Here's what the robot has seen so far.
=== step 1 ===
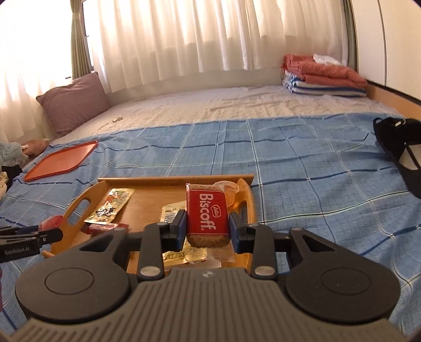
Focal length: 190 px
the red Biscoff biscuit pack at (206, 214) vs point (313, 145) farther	Point (313, 145).
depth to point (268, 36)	119.8 cm.
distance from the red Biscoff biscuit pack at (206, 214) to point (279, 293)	9.0 cm.
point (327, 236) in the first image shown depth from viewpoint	24.6 cm.
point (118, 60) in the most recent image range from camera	139.1 cm.
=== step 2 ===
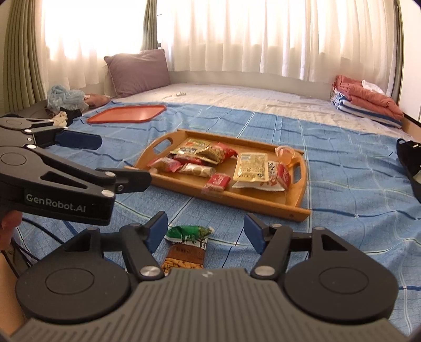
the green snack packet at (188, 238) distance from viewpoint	24.6 cm.
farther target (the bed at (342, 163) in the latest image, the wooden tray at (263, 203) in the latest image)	The bed.
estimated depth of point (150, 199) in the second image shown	35.0 cm.
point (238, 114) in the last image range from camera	82.3 cm.
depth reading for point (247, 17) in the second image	126.8 cm.
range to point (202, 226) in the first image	12.6 cm.
